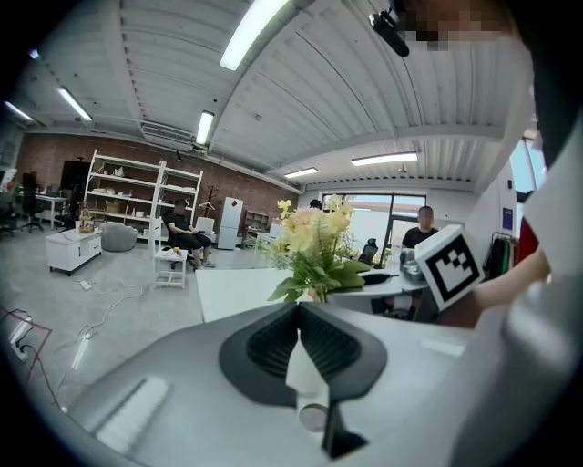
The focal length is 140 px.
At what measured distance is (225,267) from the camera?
8.247 feet

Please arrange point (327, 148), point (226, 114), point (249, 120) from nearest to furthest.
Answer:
point (226, 114), point (249, 120), point (327, 148)

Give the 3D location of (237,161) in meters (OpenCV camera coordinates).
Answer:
(-1.807, -2.247, 3.782)

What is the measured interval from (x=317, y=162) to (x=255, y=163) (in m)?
1.969

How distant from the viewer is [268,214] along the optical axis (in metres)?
4.902

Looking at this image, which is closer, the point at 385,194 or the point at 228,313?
the point at 228,313

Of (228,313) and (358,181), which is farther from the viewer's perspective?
(358,181)

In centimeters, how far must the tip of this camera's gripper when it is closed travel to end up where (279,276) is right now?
70.5

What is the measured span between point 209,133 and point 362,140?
127.46 inches

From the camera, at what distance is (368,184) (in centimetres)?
356.4

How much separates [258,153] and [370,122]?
9.320ft

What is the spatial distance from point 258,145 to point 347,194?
10.231 ft

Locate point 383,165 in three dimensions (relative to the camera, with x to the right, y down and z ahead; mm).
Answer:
(2028, -1586, 2654)

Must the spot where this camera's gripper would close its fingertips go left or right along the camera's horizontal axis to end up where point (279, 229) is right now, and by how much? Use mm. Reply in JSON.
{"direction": "left", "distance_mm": 295}

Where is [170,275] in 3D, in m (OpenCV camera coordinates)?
(-1.740, 0.580, 1.484)

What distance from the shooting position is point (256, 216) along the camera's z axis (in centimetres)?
463.9

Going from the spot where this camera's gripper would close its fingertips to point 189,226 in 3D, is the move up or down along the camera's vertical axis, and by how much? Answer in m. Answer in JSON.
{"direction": "up", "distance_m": 0.198}

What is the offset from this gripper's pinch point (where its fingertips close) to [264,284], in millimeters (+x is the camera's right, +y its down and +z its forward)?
(-160, 190, 532)

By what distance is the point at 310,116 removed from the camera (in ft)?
5.872

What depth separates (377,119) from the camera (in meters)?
1.492

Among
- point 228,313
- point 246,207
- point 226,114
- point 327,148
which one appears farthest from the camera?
point 246,207

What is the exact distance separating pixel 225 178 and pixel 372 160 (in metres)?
3.886

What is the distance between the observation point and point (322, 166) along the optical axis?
353.7 centimetres

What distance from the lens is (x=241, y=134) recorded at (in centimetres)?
252.0

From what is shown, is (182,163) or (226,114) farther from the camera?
(182,163)

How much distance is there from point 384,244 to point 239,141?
181.92 inches

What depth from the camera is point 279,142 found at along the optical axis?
272.6 centimetres
